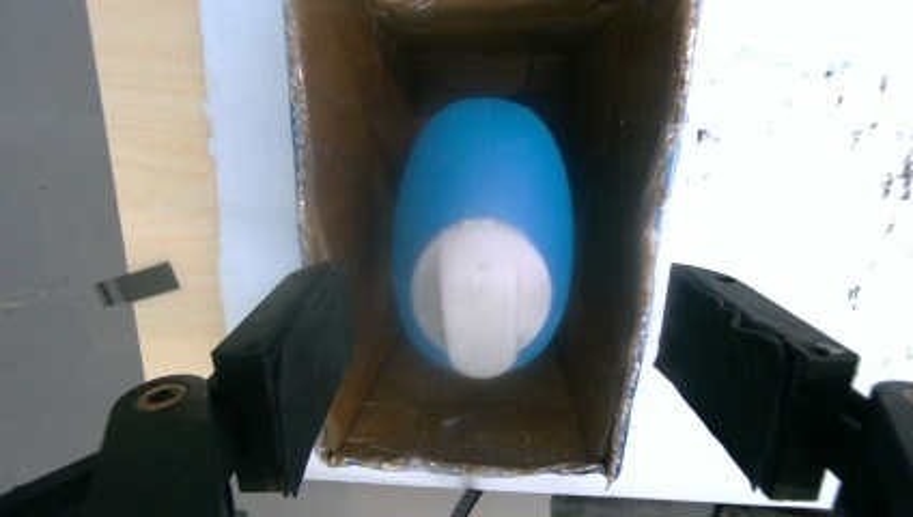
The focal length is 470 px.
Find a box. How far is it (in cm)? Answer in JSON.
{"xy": [362, 57], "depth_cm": 17.2}
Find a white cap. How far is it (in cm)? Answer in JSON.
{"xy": [481, 278], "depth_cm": 10.8}
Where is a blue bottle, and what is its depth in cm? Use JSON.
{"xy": [483, 225], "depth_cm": 11.3}
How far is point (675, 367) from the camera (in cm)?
9.7
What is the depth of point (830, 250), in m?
0.290
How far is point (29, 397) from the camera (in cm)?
112.3
